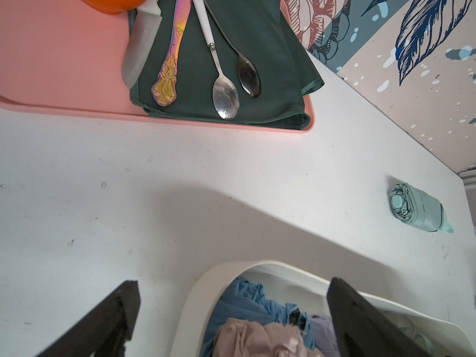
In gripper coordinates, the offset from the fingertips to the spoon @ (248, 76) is two centimetres right, eight centimetres up and twenty-four centimetres forward.
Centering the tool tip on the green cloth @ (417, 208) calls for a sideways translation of thirty-two centimetres right.
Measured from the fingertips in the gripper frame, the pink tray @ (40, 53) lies seventeen centimetres left, ten centimetres up and fourteen centimetres forward.
